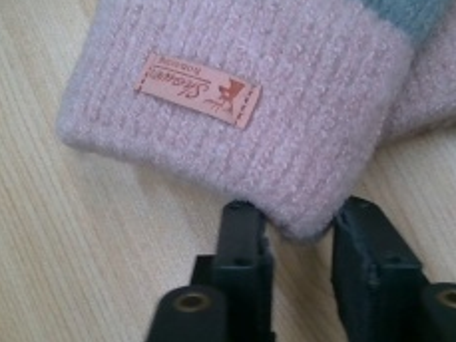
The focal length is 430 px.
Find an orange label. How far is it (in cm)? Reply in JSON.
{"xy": [200, 88], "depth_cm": 10.5}
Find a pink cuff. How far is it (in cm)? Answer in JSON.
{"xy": [257, 112], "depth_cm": 10.5}
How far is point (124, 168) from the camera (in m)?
0.14
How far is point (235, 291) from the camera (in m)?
0.07
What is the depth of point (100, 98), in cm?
10.9
